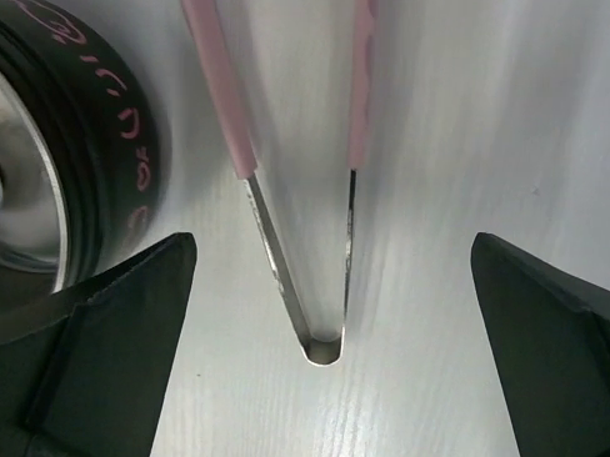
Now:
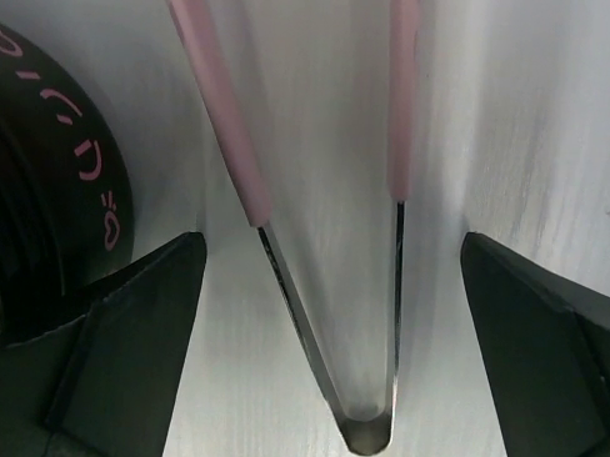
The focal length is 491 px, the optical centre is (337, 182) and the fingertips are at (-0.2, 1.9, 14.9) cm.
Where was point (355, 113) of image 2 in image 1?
[326, 96]
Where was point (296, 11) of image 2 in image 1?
[285, 12]
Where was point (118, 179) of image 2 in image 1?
[150, 136]
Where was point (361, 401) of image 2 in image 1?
[324, 326]
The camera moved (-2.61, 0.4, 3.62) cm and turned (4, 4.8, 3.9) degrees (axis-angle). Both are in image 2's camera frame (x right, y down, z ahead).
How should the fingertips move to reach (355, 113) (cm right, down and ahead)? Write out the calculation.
In image 1: (326, 96)
Lens distortion: small
Without the rotation = (326, 96) rotated by (-4, -4.8, -3.9) degrees = (280, 133)
Disparity in x = 280 - 355 = -75 px
Pixels from centre = 280 - 337 = -57 px
Depth = (focal length · move right - pixels from centre · move ahead) / disparity = (491 · (-2.61) - (-57) · 3.62) / (-75) = (-1281.51 - (-206.34)) / (-75) = -1075.17 / (-75) = 14.3 cm
Right of the camera = (x - centre x) · depth / focal length = (355 - 337) · 14.3 / 491 = 0.5 cm
Down from the camera = (y - centre y) · depth / focal length = (113 - 182) · 14.3 / 491 = -2.0 cm
Offset = (right, down, depth) - fingertips = (0.5, -2.0, 14.3) - (-0.2, 1.9, 14.9) = (0.7, -3.9, -0.6) cm
Is that point where the fingertips would close? no
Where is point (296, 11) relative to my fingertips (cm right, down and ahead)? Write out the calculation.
In image 1: (285, 12)
Lens distortion: small
Without the rotation = (285, 12) rotated by (-4, -4.8, -3.9) degrees = (234, 53)
Disparity in x = 234 - 296 = -62 px
Pixels from centre = 234 - 337 = -103 px
Depth = (focal length · move right - pixels from centre · move ahead) / disparity = (491 · (-2.61) - (-103) · 3.62) / (-62) = (-1281.51 - (-372.86)) / (-62) = -908.65 / (-62) = 14.7 cm
Right of the camera = (x - centre x) · depth / focal length = (296 - 337) · 14.7 / 491 = -1.2 cm
Down from the camera = (y - centre y) · depth / focal length = (11 - 182) · 14.7 / 491 = -5.1 cm
Offset = (right, down, depth) - fingertips = (-1.2, -5.1, 14.7) - (-0.2, 1.9, 14.9) = (-1.0, -7.0, -0.2) cm
Is that point where the fingertips would close? no
